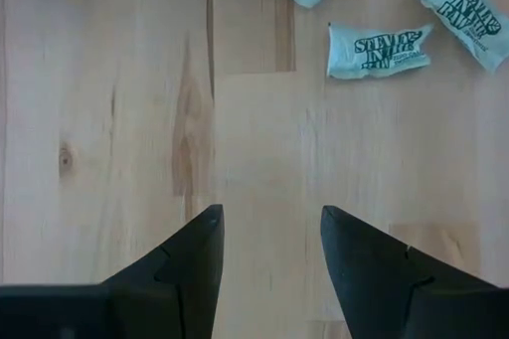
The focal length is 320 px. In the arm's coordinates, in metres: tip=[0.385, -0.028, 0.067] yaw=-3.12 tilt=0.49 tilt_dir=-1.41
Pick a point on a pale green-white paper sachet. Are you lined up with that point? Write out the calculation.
Pale green-white paper sachet: pixel (371, 52)
Spot straight below the gripper: (273, 215)
Error right in the picture ≈ 0.049 m
Error up in the picture ≈ 0.078 m
Picture right, in the arm's axes = (cos(yaw), sin(yaw)) = (cos(-3.12), sin(-3.12)) = (-1.000, -0.022)
Picture up, in the arm's axes = (-sin(yaw), cos(yaw)) = (0.022, -1.000)
Move = error right × picture right + error up × picture up = 0.049 × (-1.000, -0.022) + 0.078 × (0.022, -1.000) = (-0.047, -0.079) m
Target = tip + move = (0.385, -0.028) + (-0.047, -0.079) = (0.338, -0.107) m
Length of the move = √((-0.047)² + (-0.079)²) = 0.092 m
Lined up (within 0.02 m)? 0.092 ≥ 0.02, so no
